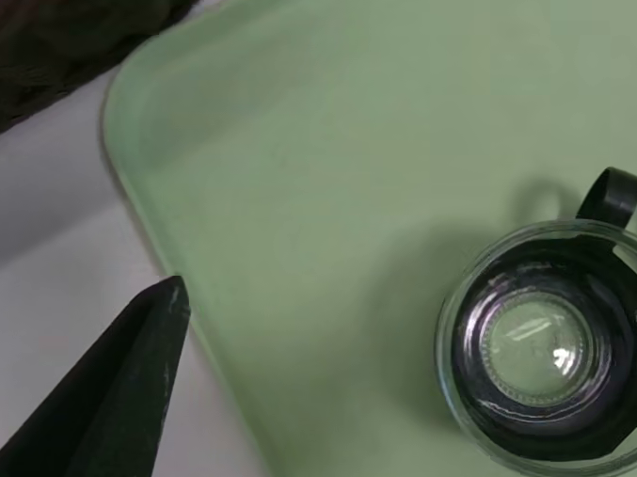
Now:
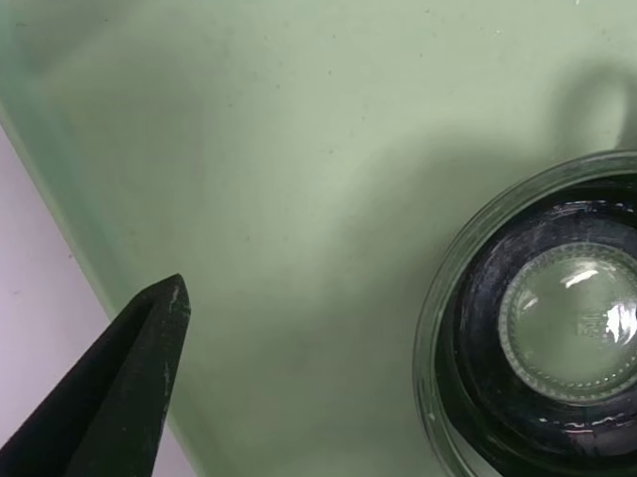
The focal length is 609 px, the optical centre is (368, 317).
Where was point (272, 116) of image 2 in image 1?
[323, 206]
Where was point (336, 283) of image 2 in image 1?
[365, 321]
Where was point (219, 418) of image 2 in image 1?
[273, 423]
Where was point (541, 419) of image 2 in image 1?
[513, 410]
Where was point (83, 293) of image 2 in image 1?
hidden
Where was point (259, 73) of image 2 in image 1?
[315, 179]
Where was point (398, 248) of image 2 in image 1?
[410, 297]
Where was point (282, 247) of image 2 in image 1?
[327, 296]
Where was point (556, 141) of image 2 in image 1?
[515, 227]
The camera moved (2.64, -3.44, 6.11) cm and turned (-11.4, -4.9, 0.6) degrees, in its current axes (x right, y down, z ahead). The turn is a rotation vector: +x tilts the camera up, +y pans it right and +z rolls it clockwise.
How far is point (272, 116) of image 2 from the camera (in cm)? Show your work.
In image 1: (323, 206)
Lens distortion: small
With the camera's turn undone = (323, 206) rotated by (11.4, 4.9, -0.6) degrees = (372, 75)
Parallax in x = 372 − 272 = 100 px
Pixels from centre = 372 − 368 = 4 px
Depth = (focal length × move right − pixels from centre × move ahead) / parallax = (609 × 2.64 − 4 × 6.11) / 100 = (1607.76 − 24.44) / 100 = 1583.32 / 100 = 15.8 cm
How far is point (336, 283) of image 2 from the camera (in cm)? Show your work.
In image 1: (365, 321)
Lens distortion: small
With the camera's turn undone = (365, 321) rotated by (11.4, 4.9, -0.6) degrees = (417, 198)
Parallax in y = 198 − 283 = -85 px
Pixels from centre = 198 − 317 = -119 px
Depth = (focal length × move down − pixels from centre × move ahead) / parallax = (609 × (-3.44) − (-119) × 6.11) / (-85) = (-2094.96 − (-727.09)) / (-85) = -1367.87 / (-85) = 16.1 cm
